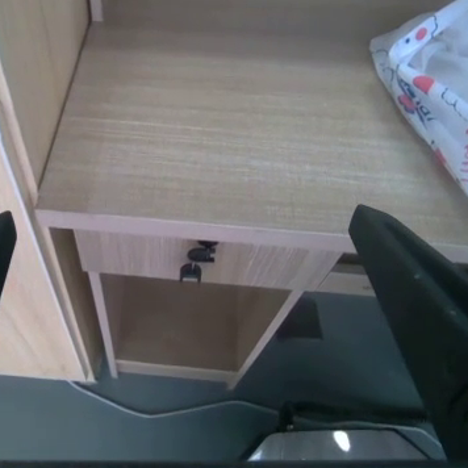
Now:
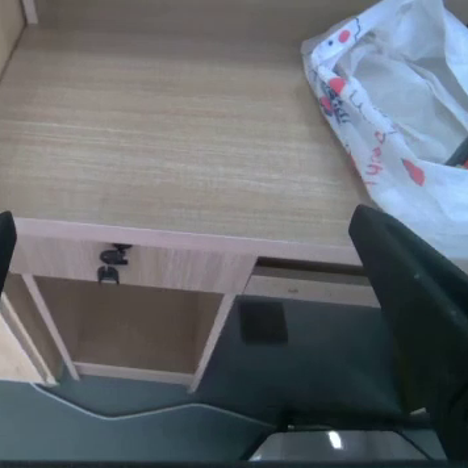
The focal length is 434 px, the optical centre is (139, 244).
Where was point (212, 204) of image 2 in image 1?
[303, 202]
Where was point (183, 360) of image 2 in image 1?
[226, 358]
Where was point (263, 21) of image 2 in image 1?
[325, 19]
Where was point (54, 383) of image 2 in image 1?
[93, 381]
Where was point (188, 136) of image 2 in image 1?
[269, 134]
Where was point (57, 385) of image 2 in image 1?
[95, 383]
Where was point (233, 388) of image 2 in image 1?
[271, 385]
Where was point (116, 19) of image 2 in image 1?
[179, 16]
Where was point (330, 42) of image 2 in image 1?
[407, 40]
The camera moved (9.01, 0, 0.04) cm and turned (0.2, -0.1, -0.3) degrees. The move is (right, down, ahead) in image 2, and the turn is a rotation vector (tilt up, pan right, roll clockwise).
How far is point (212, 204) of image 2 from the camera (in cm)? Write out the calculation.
Match in image 1: (303, 202)
Lens distortion: small
Without the rotation = (303, 202) rotated by (-0.2, 0.1, 0.3) degrees = (304, 204)
Shift in x = 304 - 212 = 92 px
Pixels from centre = 304 - 139 = 165 px
Depth = (focal length * move right - pixels from centre * move ahead) / shift = (434 * 9.01 - 165 * 0.04) / 92 = (3910.34 - 6.6) / 92 = 3903.74 / 92 = 42.4 cm
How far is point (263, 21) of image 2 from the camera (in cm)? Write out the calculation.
Match in image 1: (325, 19)
Lens distortion: small
Without the rotation = (325, 19) rotated by (-0.2, 0.1, 0.3) degrees = (327, 22)
Shift in x = 327 - 263 = 64 px
Pixels from centre = 327 - 139 = 188 px
Depth = (focal length * move right - pixels from centre * move ahead) / shift = (434 * 9.01 - 188 * 0.04) / 64 = (3910.34 - 7.52) / 64 = 3902.82 / 64 = 61.0 cm
